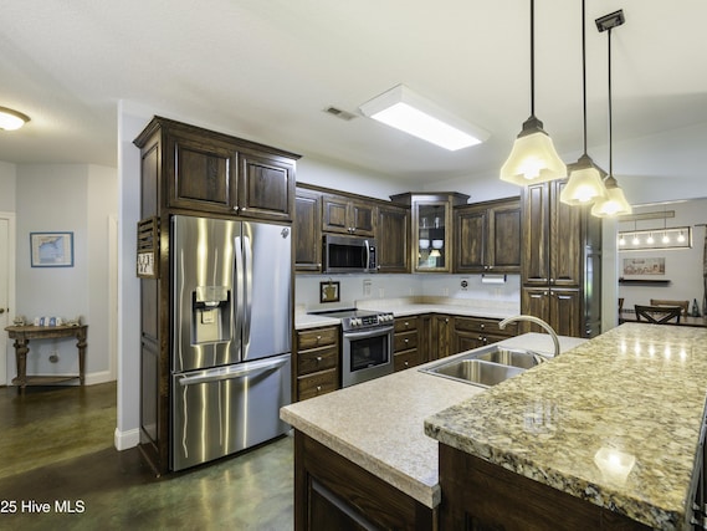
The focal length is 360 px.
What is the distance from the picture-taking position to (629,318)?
4.80 metres

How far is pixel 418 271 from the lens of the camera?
4786 mm

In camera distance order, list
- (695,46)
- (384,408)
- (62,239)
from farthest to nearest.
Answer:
(62,239), (695,46), (384,408)

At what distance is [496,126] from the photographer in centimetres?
322

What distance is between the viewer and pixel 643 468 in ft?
1.97

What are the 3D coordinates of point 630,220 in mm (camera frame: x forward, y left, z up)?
(6970, -5493, 884)

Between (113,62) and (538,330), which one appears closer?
(113,62)

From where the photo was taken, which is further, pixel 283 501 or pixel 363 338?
pixel 363 338

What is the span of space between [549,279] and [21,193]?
6077mm

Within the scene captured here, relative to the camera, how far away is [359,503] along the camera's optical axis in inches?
42.4

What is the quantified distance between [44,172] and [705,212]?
34.0ft

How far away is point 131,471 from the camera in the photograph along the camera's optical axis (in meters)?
2.60

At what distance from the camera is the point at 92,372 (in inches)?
183

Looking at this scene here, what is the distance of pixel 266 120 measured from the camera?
3209mm

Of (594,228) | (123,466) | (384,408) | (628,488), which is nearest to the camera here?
(628,488)

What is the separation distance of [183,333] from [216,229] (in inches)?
29.8

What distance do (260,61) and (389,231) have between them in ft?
8.72

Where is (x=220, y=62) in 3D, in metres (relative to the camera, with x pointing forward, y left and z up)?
(2.33, 0.83, 1.27)

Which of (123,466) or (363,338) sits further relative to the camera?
(363,338)

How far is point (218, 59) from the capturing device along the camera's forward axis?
7.51ft

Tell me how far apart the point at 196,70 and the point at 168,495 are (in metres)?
2.71

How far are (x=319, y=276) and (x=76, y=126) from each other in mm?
2665

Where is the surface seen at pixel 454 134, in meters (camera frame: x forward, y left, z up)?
(3.20, -0.90, 1.16)
